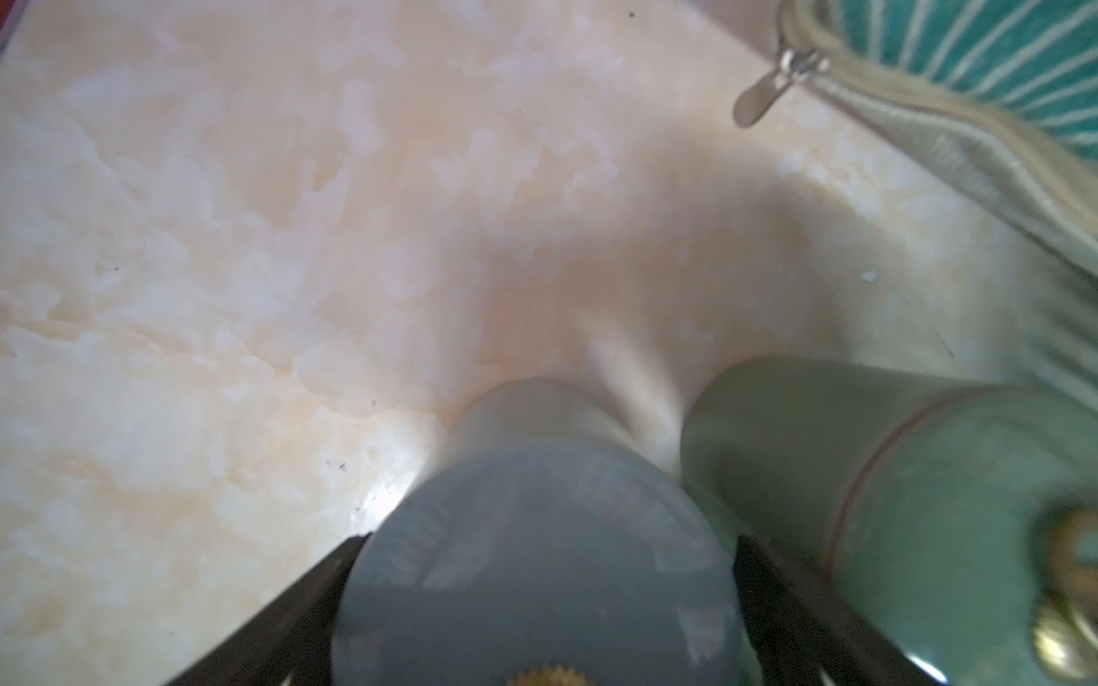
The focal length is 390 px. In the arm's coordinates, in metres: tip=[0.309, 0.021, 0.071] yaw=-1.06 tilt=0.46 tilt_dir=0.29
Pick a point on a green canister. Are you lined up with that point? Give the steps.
Green canister: at (924, 484)
Spot straight below the gripper: (554, 557)
Offset right in the picture ≈ 0.071 m
Offset up in the picture ≈ 0.024 m
Picture right, in the arm's axes = (cos(yaw), sin(yaw)) = (cos(-1.06), sin(-1.06)) = (0.489, -0.872)
Picture up, in the arm's axes = (-sin(yaw), cos(yaw)) = (0.872, 0.489)
Move = offset right · picture right + offset up · picture up = 0.071 · (0.489, -0.872) + 0.024 · (0.872, 0.489) = (0.056, -0.050) m
New position = tip + move = (0.309, 0.021) + (0.056, -0.050) = (0.365, -0.029) m
Distance to move = √(0.056² + (-0.050)²) = 0.075 m
Lined up (within 0.02 m)? 0.075 ≥ 0.02, so no
